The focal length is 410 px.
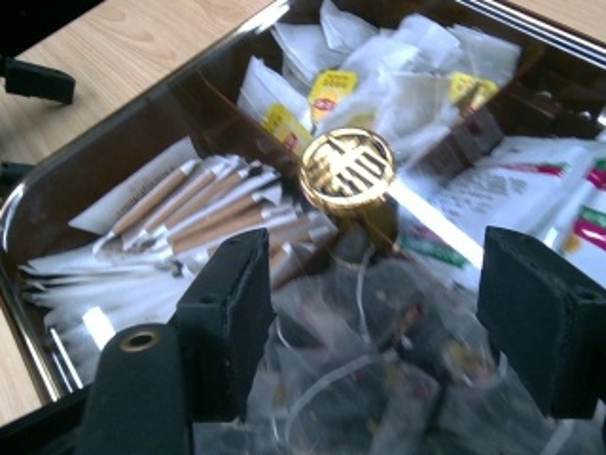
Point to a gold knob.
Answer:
[347, 169]

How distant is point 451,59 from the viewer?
7.98 inches

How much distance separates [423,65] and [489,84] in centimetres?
3.6

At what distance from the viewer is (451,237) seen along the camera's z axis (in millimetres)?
161

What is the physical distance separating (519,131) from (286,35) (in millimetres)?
138

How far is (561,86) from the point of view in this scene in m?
0.188

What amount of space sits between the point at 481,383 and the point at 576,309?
6.9 cm

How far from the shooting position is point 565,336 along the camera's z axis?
0.067 m

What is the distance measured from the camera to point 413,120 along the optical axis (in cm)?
18.7

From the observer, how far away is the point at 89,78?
13.23 inches

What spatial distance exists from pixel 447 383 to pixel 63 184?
0.191 meters

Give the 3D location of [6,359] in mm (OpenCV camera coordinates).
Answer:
(-156, 70, 231)

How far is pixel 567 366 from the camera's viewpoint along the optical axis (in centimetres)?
6.8

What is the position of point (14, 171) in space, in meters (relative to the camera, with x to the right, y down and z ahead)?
(-0.161, -0.031, 0.245)

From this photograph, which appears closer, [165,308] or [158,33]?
[165,308]

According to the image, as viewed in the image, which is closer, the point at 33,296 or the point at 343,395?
the point at 343,395

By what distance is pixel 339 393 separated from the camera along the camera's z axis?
132mm
